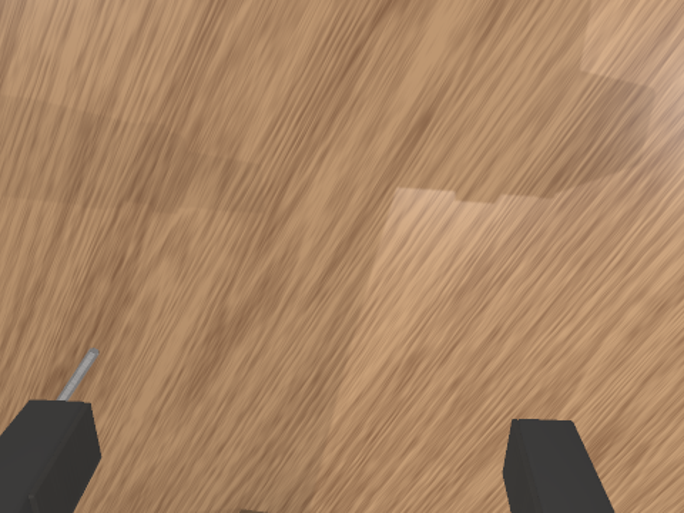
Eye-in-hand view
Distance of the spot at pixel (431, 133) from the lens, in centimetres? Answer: 18.5 centimetres
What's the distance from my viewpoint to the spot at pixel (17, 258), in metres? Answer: 0.217 metres
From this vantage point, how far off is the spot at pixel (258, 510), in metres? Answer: 0.254 metres
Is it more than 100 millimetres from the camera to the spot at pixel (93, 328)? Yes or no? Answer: yes
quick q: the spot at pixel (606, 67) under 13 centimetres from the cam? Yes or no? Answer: no
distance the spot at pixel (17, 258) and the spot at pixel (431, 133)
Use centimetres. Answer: 13.9 centimetres
